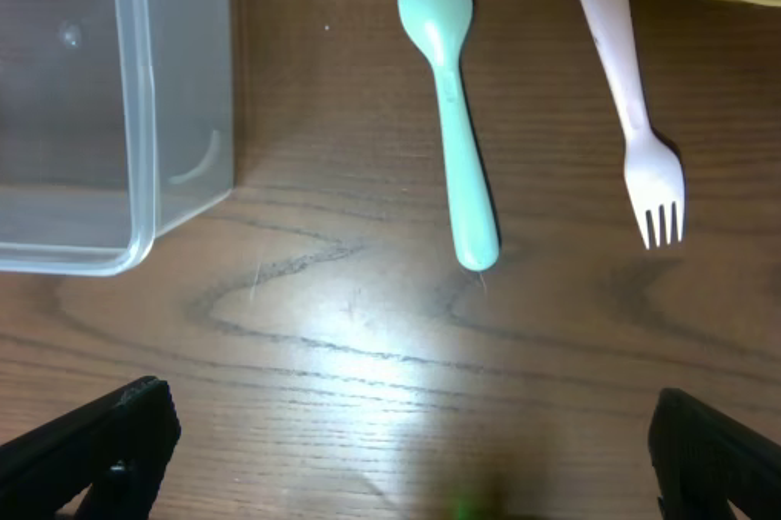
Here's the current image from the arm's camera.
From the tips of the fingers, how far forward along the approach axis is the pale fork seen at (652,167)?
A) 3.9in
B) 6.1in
B

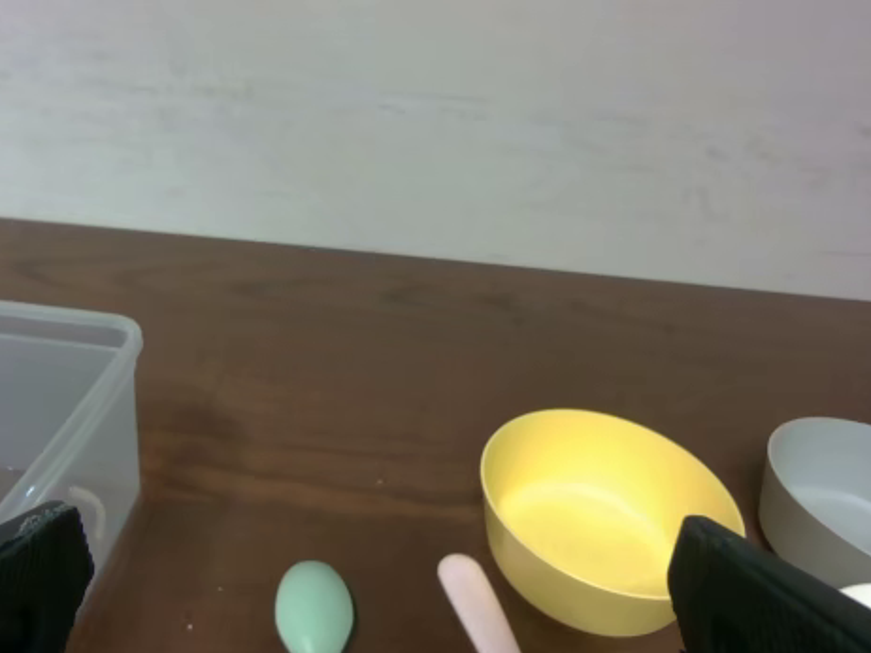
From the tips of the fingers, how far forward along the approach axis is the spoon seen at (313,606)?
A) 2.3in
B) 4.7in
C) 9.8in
B

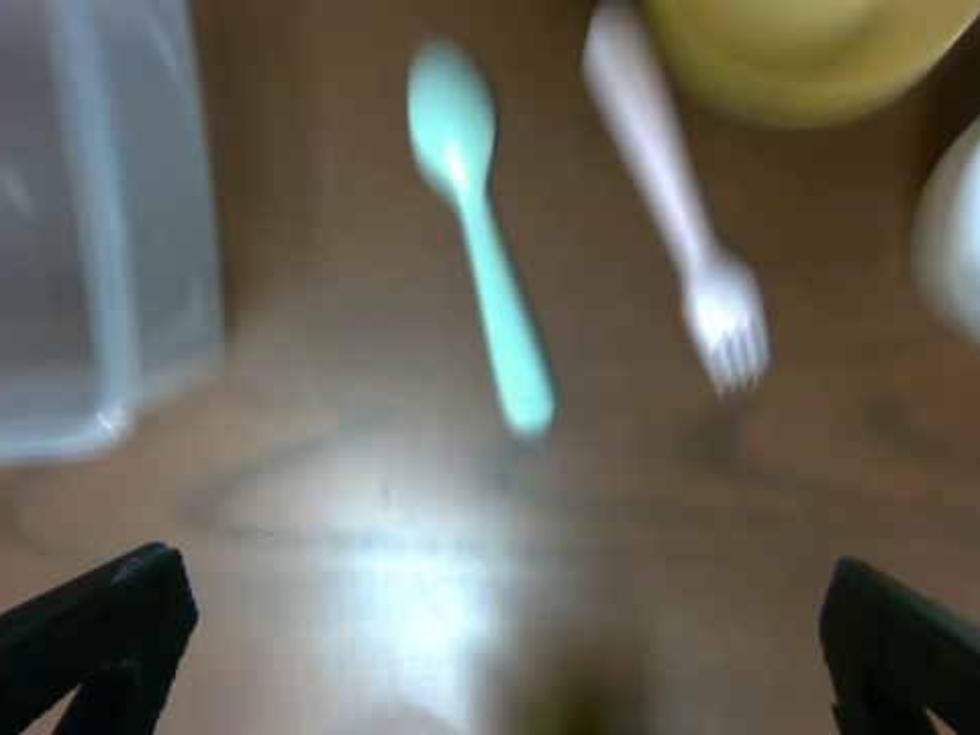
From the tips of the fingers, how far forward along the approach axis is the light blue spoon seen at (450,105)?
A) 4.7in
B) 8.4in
B

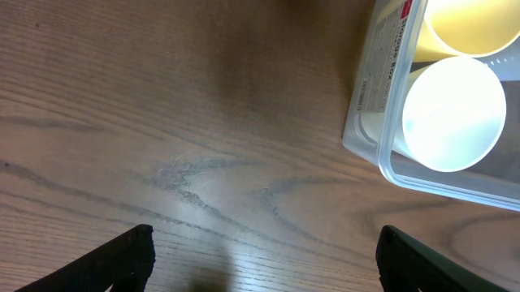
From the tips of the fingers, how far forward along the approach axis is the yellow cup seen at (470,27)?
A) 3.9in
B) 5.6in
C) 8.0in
B

